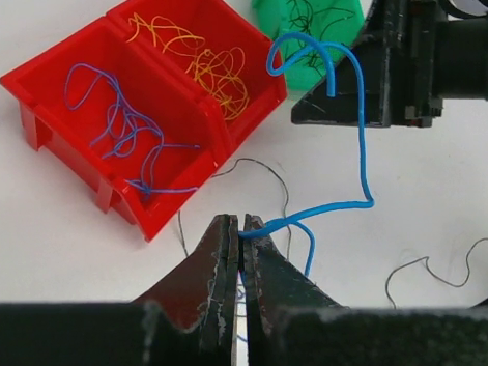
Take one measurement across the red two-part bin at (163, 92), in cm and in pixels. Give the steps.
Real size ≈ 18.4 cm
Edges: (83, 29), (224, 162)
Size in pixels = sqrt((224 - 83)^2 + (162 - 29)^2) = 194 px
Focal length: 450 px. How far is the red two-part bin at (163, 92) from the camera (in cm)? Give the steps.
Depth = focal length * real size / size in pixels = 450 * 18.4 / 194 = 42.7 cm
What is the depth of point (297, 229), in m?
0.498
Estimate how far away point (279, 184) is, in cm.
51.3
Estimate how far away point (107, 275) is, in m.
0.408
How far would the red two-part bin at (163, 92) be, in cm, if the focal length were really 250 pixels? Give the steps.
Depth = focal length * real size / size in pixels = 250 * 18.4 / 194 = 23.7 cm
